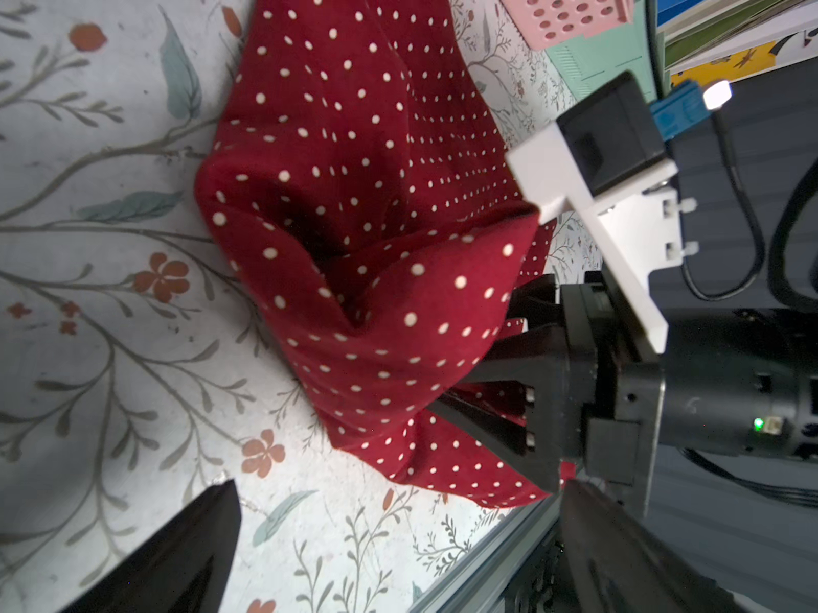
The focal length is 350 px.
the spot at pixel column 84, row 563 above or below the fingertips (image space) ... below
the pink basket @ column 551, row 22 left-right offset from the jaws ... 13.6 centimetres right
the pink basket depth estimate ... 30.0 centimetres
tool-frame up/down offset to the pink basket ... 15.9 centimetres up
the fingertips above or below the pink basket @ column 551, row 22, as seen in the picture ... below
